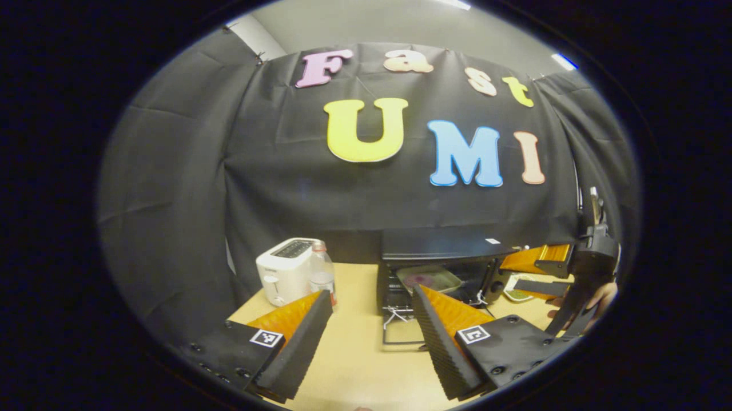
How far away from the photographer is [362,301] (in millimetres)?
462

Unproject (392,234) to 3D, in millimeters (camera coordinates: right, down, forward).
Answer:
(77, 84, 521)

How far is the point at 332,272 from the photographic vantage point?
411 millimetres

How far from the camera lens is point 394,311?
374 millimetres

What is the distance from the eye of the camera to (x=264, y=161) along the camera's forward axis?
681 millimetres

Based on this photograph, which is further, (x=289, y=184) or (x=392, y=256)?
(x=289, y=184)

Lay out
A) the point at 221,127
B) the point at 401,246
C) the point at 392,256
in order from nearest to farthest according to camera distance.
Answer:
the point at 392,256 → the point at 401,246 → the point at 221,127

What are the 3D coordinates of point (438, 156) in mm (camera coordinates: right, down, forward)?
(289, -242, 664)

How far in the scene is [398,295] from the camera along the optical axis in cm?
43.2

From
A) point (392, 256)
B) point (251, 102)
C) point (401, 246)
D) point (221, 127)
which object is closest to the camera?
point (392, 256)

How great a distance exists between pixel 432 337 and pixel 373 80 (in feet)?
3.239

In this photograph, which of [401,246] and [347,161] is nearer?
[401,246]

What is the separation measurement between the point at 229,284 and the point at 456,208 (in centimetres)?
107.6

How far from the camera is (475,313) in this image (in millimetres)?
81

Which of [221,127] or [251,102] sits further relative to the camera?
[251,102]

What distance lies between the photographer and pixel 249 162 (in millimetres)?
679

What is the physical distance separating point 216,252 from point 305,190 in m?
0.512

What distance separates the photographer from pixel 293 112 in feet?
2.248

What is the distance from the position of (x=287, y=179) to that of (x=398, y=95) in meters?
0.646

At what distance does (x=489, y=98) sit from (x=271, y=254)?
123.6 cm

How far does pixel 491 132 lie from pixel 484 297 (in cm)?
78.6

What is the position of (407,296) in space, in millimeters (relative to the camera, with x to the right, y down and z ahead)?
(110, 264, 428)

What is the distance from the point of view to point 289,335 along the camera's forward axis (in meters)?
0.068
